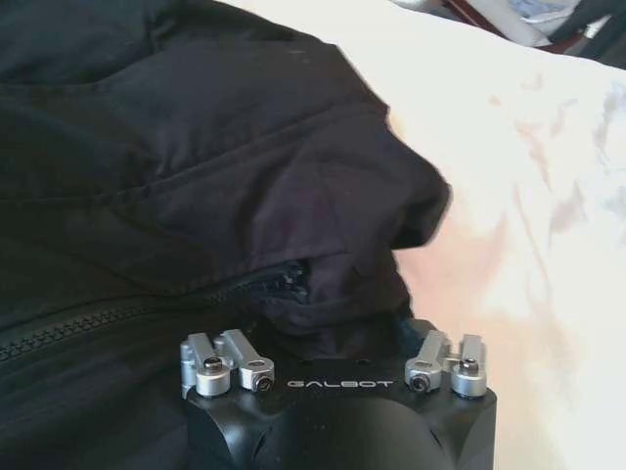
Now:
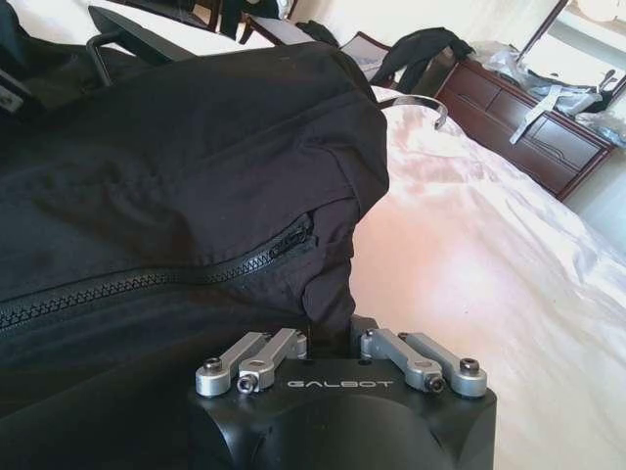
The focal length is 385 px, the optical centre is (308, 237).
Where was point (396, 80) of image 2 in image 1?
[589, 35]
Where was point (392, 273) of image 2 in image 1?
[584, 404]
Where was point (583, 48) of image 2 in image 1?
out of view
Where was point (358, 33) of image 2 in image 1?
out of view
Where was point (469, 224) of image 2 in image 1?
out of view
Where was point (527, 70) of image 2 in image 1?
out of view
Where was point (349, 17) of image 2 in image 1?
out of view
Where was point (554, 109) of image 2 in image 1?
out of view
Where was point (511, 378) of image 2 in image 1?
out of view
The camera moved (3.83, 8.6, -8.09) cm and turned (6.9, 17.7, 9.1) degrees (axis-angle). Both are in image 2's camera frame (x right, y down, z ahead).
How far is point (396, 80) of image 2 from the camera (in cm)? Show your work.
Same point in image 1: (589, 35)
Lens distortion: small
Corrected for the turn = (589, 35) rotated by (-6.9, -17.7, -9.1) degrees = (403, 88)
Parallax in y = 88 - 80 = 8 px, too small to triangulate
Depth ≈ 271.3 cm
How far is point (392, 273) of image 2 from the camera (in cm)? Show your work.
Same point in image 1: (584, 404)
Lens distortion: small
Corrected for the turn = (584, 404) rotated by (-6.9, -17.7, -9.1) degrees = (464, 397)
Parallax in y = 397 - 273 = 124 px
Pixels from centre = 397 - 237 = 160 px
Depth = (focal length * move down - pixels from centre * move ahead) / parallax = (385 * 8.6 - 160 * (-8.09)) / 124 = (3311 - (-1294.4)) / 124 = 4605.4 / 124 = 37.1 cm
